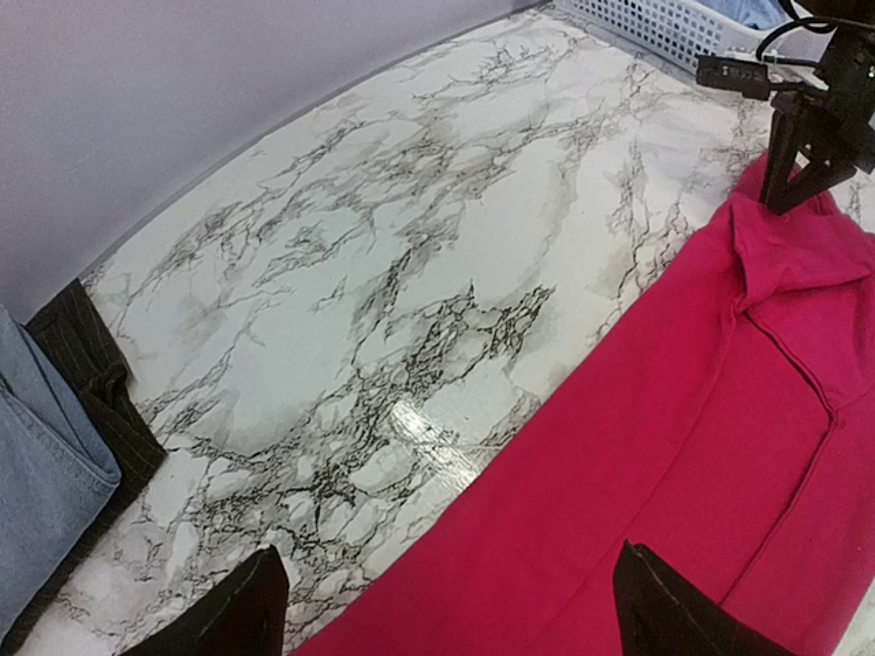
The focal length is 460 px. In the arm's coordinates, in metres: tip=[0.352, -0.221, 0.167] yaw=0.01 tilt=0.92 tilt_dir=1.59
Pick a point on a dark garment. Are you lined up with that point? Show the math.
Dark garment: at (69, 328)
Going straight down, the gripper lands at: (460, 569)
Error right in the image ~ -0.315 m
Error up in the image ~ 0.152 m
Image right, in the arm's axes = (cos(yaw), sin(yaw)) = (cos(0.01), sin(0.01)) = (1.000, 0.010)
Image up, in the arm's axes = (-sin(yaw), cos(yaw)) = (-0.010, 1.000)
Move = error right * image right + error up * image up = -0.315 * (1.000, 0.010) + 0.152 * (-0.010, 1.000) = (-0.317, 0.149) m
Goal = tip + move = (0.352, -0.221) + (-0.317, 0.149) = (0.035, -0.072) m
Length of the move = sqrt((-0.317)**2 + 0.149**2) = 0.350 m
Lined up (within 0.02 m)? 0.350 >= 0.02, so no
